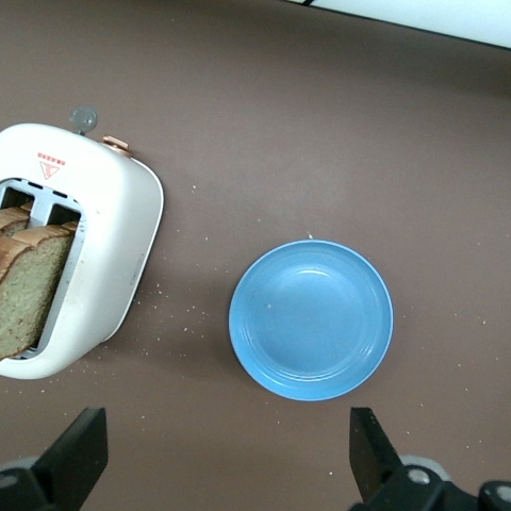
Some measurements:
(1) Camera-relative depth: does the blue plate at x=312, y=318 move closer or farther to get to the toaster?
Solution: closer
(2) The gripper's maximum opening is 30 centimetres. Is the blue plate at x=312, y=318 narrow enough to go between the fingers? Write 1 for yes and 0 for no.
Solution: 1
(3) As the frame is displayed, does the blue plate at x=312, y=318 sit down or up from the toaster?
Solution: down
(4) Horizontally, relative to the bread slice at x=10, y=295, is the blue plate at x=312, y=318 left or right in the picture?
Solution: right
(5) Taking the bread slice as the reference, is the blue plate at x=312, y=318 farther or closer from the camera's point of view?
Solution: farther
